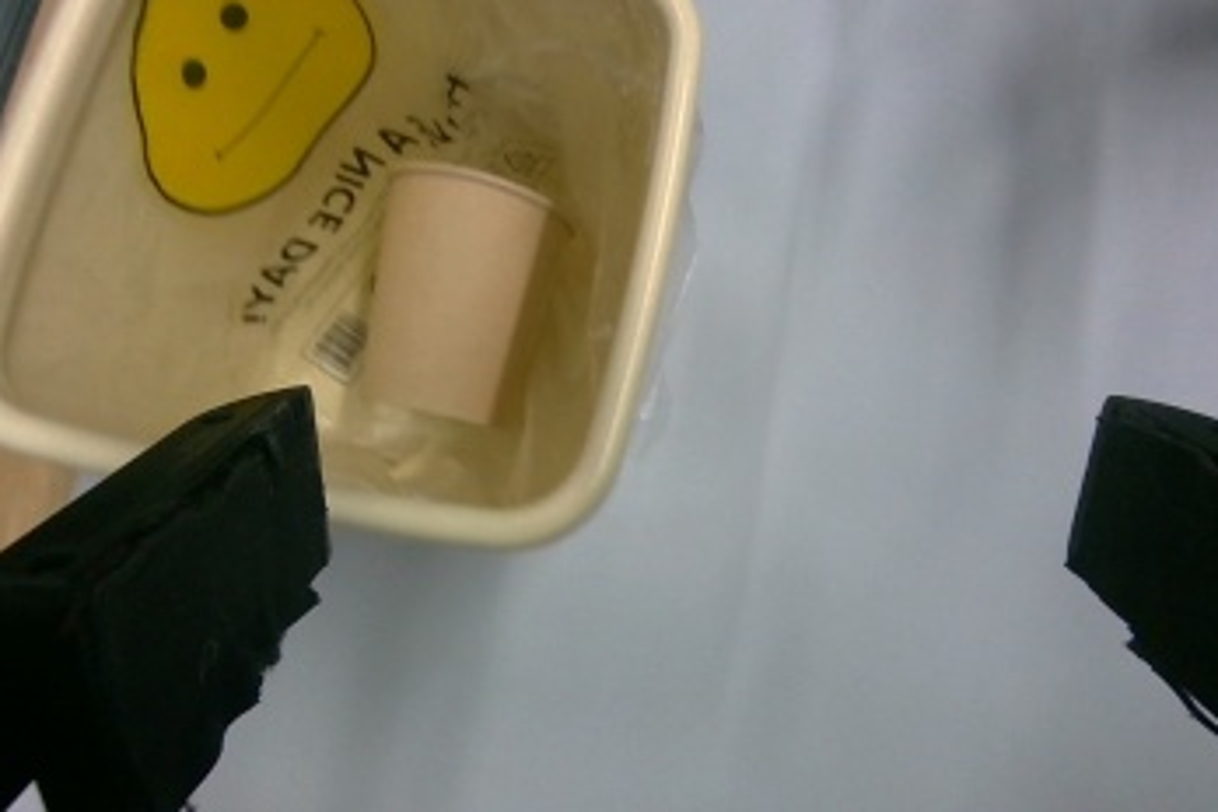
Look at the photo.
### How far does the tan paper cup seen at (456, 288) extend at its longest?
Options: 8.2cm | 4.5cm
8.2cm

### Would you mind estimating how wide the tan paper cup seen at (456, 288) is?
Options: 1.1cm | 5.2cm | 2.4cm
5.2cm

